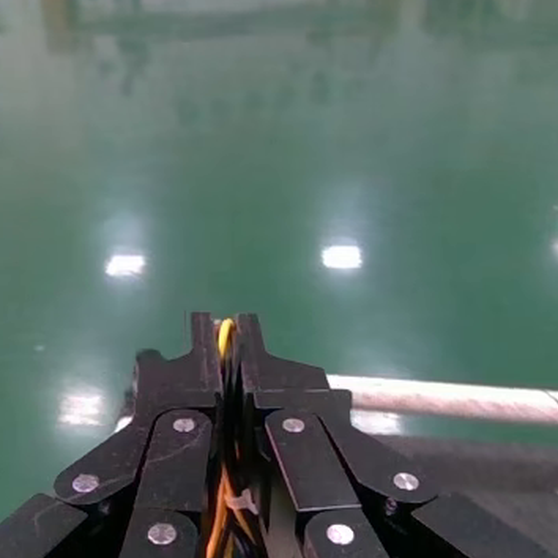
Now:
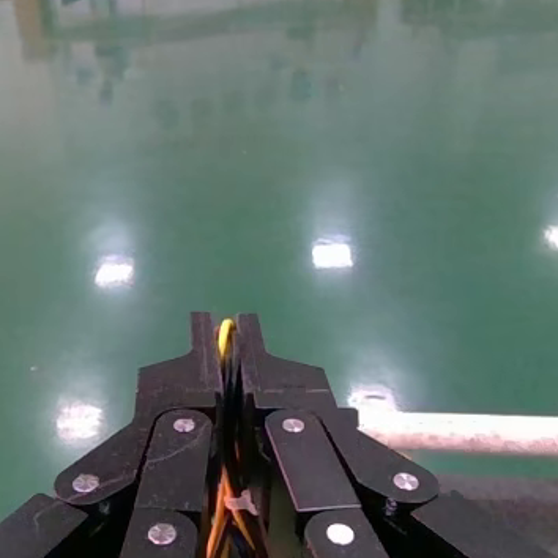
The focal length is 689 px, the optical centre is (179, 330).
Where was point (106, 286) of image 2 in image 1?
[116, 274]
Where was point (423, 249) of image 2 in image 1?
[426, 254]
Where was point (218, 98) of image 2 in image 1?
[236, 97]
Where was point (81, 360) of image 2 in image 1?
[87, 342]
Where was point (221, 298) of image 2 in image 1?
[226, 292]
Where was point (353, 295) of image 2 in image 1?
[360, 292]
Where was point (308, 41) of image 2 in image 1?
[328, 45]
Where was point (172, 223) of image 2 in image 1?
[184, 216]
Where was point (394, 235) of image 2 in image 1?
[399, 239]
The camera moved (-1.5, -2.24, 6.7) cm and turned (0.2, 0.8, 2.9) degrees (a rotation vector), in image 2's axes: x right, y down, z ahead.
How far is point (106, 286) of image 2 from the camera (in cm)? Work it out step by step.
In image 1: (116, 274)
Lens distortion: small
Corrected for the turn = (116, 274) rotated by (-0.2, -0.8, -2.9) degrees = (104, 280)
Shift in y = 280 - 286 = -6 px, too small to triangulate
Depth ≈ 220.1 cm
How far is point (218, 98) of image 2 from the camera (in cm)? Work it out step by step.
In image 1: (236, 97)
Lens distortion: small
Corrected for the turn = (236, 97) rotated by (-0.2, -0.8, -2.9) degrees = (214, 98)
Shift in x = 214 - 218 = -4 px, too small to triangulate
Depth ≈ 352.2 cm
